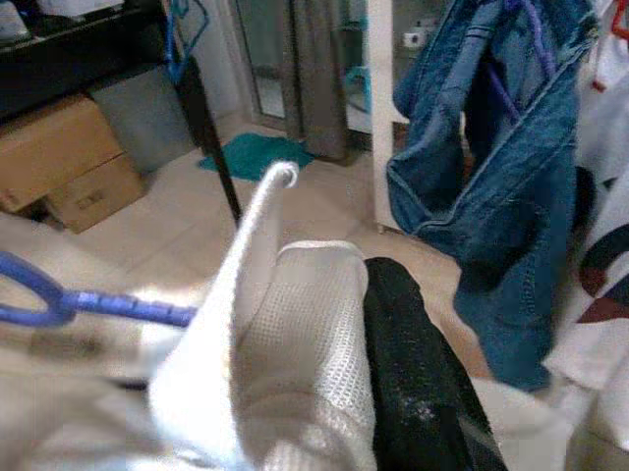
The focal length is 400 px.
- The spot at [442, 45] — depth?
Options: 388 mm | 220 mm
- 388 mm
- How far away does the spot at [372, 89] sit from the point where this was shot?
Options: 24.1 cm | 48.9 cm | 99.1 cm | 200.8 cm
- 99.1 cm
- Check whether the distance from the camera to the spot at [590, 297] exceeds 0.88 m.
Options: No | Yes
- No
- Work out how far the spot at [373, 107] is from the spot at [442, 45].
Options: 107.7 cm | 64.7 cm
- 64.7 cm
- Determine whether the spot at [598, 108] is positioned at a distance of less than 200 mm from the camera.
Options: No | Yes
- No
